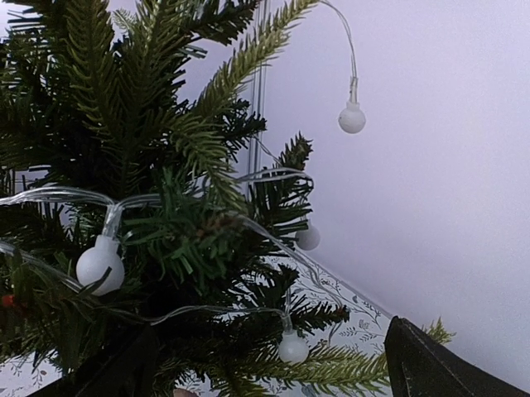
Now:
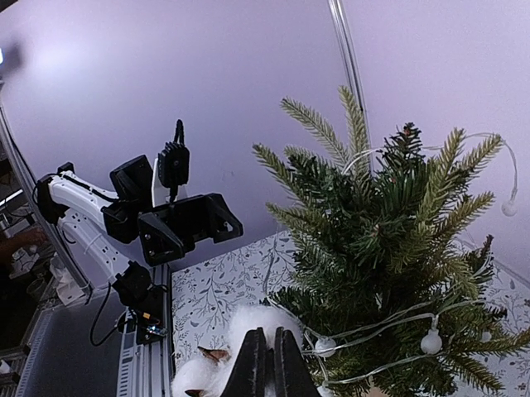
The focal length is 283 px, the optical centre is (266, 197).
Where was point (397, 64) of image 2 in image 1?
[300, 81]
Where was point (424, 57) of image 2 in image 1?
[328, 73]
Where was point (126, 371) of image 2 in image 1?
out of view
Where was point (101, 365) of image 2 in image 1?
out of view
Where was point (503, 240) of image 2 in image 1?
[386, 280]
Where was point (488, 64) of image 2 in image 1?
[391, 76]
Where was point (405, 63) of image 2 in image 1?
[308, 80]
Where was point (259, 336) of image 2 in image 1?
on the gripper
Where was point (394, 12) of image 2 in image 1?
[311, 29]
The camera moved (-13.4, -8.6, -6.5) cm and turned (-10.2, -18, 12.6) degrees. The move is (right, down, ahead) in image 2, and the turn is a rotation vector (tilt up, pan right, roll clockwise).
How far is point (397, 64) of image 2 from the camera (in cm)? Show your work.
In image 1: (300, 81)
Lens distortion: too large to triangulate
Depth ≈ 60.9 cm
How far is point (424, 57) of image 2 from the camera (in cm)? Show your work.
In image 1: (328, 73)
Lens distortion: too large to triangulate
Depth ≈ 51.4 cm
